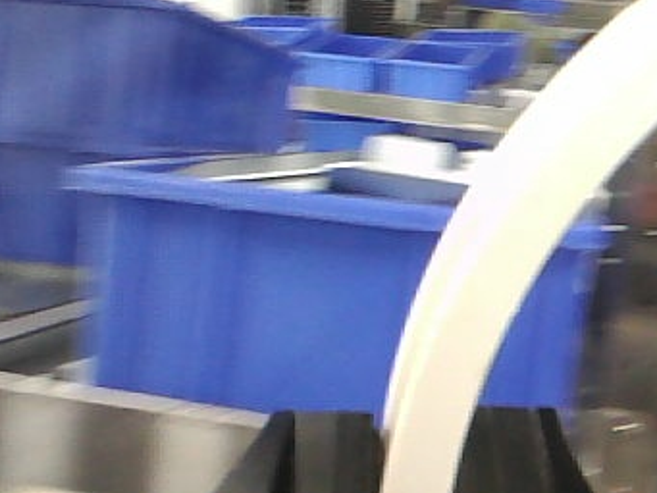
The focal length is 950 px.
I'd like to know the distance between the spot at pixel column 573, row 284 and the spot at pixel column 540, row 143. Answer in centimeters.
It comes to 51.2 cm.
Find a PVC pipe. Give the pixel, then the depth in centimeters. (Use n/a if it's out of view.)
column 513, row 168, 9.8 cm
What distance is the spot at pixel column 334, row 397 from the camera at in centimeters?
Depth: 64.1 cm.
